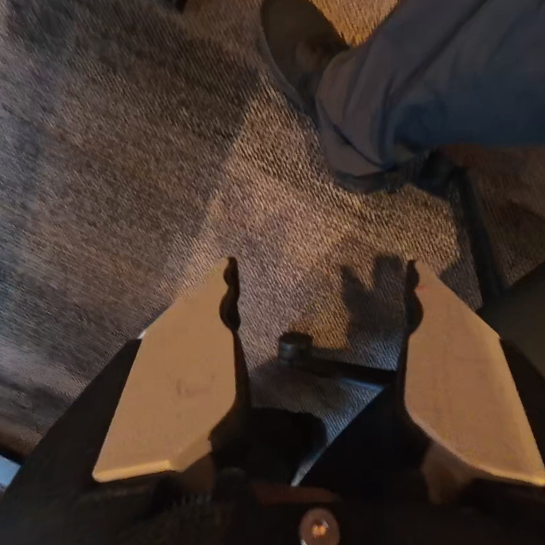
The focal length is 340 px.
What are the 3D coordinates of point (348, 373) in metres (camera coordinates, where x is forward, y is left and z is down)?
(0.619, -0.151, 0.194)

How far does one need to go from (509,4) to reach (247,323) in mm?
587

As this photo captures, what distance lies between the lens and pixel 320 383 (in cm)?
67.2

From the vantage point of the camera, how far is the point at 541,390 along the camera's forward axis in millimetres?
66

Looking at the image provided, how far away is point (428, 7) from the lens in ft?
0.814

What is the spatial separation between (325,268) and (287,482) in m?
0.365

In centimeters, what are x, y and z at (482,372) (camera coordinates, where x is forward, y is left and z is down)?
(7.2, -5.0, 2.4)

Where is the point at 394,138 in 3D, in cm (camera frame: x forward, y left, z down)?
(35.6, -13.4, -14.0)

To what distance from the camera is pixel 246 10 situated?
0.577 metres

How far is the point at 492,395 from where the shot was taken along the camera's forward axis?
0.066 metres

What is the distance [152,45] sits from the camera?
2.051ft

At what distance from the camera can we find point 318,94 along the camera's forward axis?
1.524 feet

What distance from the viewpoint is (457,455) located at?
0.185ft

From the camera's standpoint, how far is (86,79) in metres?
0.665
